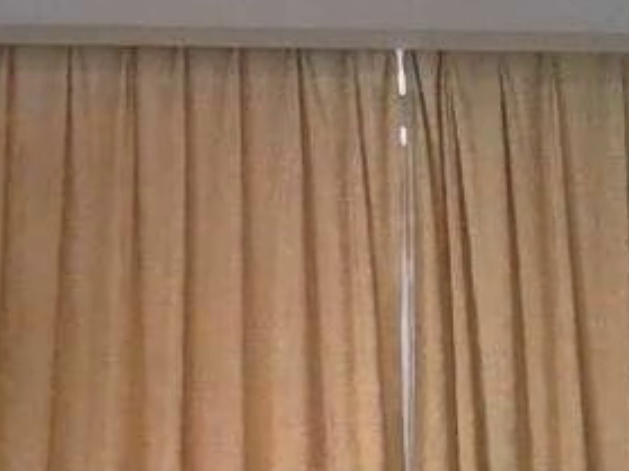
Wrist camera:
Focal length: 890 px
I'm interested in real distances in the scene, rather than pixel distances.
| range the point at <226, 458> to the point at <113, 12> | 4.1 ft |
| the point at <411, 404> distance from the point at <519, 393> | 1.1 ft |
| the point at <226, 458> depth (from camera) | 7.9 ft |
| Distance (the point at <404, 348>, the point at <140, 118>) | 3.3 ft |
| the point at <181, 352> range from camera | 8.1 ft |
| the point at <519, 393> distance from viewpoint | 8.7 ft |
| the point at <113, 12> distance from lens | 7.7 ft |
